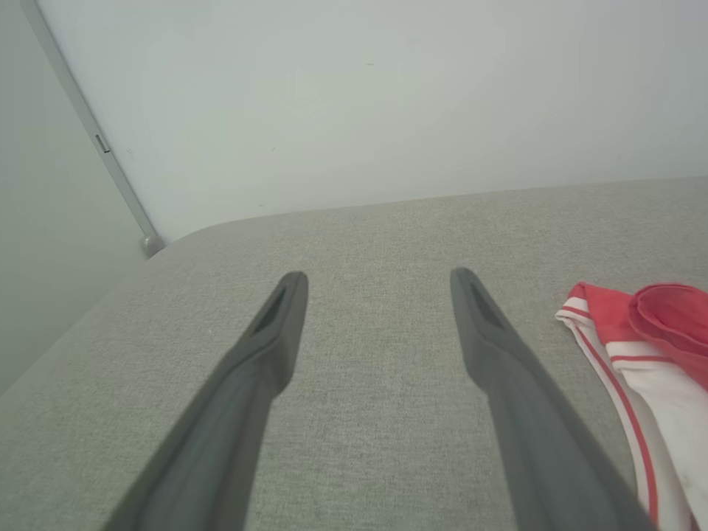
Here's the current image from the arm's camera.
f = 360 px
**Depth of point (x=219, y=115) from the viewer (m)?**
0.689 m

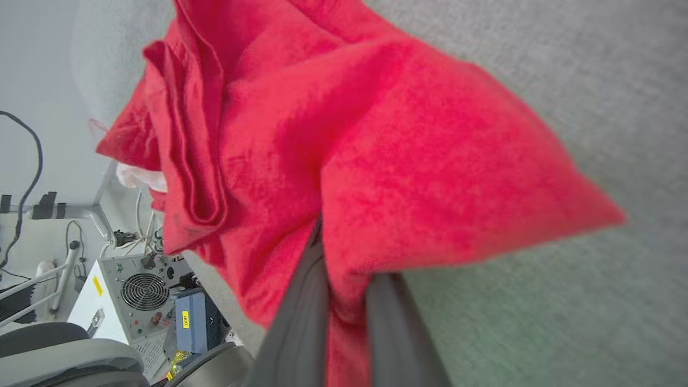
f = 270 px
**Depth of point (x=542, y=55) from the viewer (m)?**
0.094 m

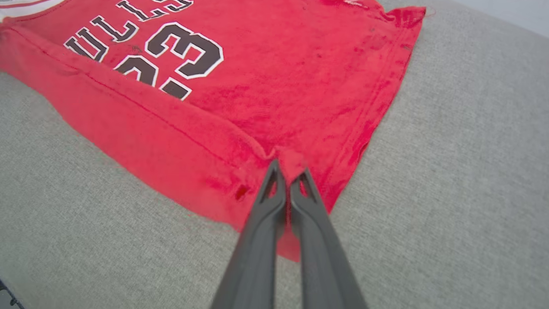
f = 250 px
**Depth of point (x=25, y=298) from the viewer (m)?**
0.161 m

